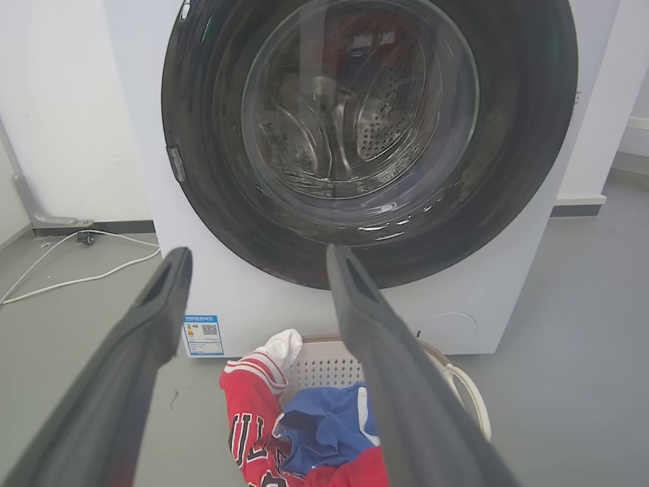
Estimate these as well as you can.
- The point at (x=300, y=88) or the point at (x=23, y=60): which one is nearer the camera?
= point at (x=300, y=88)
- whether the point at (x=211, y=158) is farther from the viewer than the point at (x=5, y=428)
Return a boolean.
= false
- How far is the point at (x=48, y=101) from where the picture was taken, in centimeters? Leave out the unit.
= 89.3
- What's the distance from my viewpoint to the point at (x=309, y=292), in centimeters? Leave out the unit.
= 60.0
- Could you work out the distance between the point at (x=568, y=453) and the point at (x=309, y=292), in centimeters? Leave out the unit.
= 49.0
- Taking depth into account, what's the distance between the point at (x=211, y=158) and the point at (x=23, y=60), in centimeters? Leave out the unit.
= 91.2
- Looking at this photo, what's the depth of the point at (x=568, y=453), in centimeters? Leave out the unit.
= 59.3
